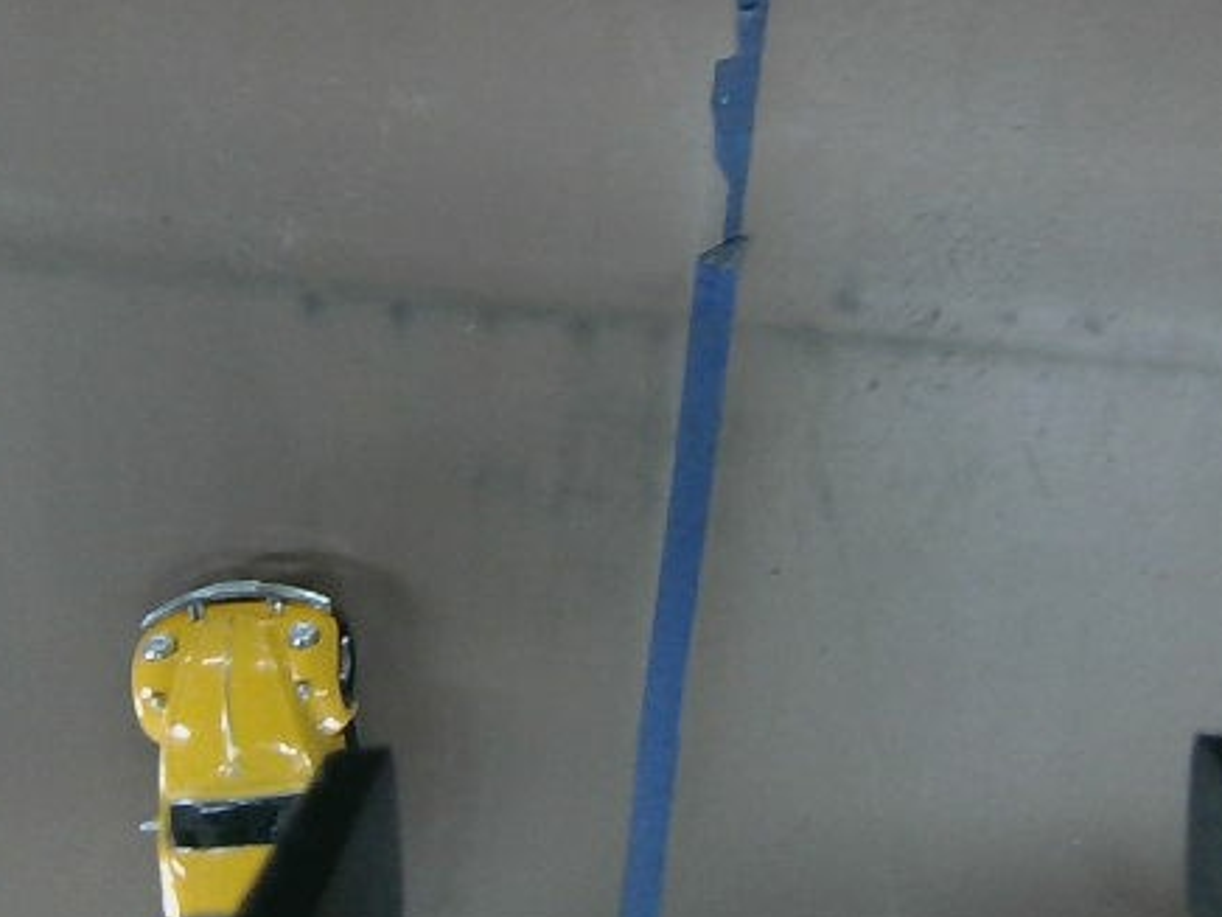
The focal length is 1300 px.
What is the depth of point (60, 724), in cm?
31.9
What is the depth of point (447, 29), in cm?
28.1
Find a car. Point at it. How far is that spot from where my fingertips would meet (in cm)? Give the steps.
Where the fingertips would meet: pixel (785, 783), depth ≈ 16.0 cm
Car: pixel (242, 663), depth ≈ 29.4 cm
Ahead = object depth − fingertip depth = 29.4 − 16.0 = 13.4 cm
Right of the fingertips ≈ -11.4 cm
Down from the fingertips ≈ 2.3 cm
Distance = √(ahead² + right² + down²) = √(13.4² + (-11.4)² + 2.3²) = 17.7 cm
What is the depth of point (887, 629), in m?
0.332
